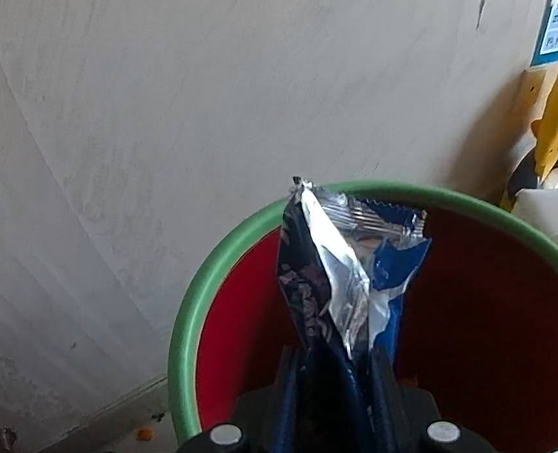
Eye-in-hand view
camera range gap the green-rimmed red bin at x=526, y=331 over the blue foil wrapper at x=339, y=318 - 5 in.
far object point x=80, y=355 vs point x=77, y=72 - Point x=80, y=355.
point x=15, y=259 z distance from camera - 13 in.
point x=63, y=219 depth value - 13 in.
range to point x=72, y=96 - 10 in.
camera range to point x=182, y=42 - 11 in.
